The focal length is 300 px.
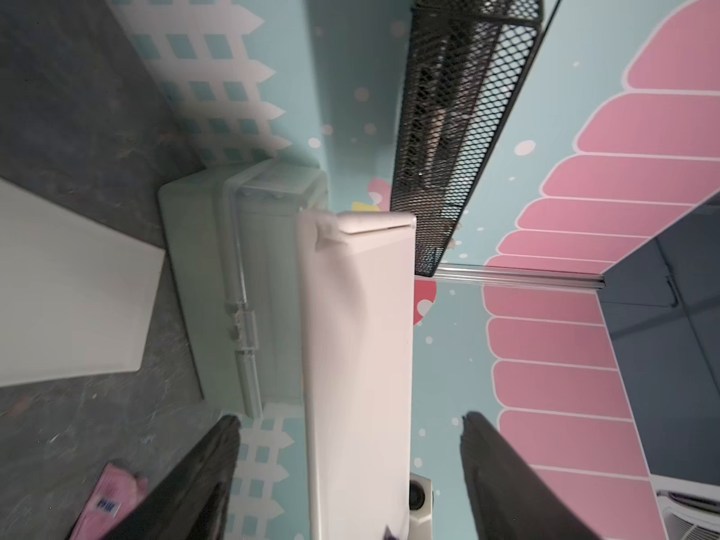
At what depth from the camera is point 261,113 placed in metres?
0.459

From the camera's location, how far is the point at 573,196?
1.920 ft

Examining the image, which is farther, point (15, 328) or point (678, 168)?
point (678, 168)

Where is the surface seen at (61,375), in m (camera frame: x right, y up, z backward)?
(-0.302, -0.100, -0.294)

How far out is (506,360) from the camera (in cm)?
84.1

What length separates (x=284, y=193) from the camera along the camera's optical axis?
41.4cm

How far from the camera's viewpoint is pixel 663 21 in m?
0.342

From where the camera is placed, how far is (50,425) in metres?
0.286

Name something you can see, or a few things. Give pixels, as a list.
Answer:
- white box lid (357, 350)

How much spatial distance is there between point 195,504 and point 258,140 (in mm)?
520

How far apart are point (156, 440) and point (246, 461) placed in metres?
0.320

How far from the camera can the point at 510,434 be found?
0.764 metres

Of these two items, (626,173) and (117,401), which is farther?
(626,173)

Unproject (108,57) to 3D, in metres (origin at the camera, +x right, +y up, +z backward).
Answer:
(-0.285, 0.225, -0.324)

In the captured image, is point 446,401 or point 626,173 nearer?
point 626,173

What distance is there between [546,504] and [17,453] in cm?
41.1

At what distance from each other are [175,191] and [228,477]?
0.408 meters

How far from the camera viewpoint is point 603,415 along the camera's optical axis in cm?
78.5
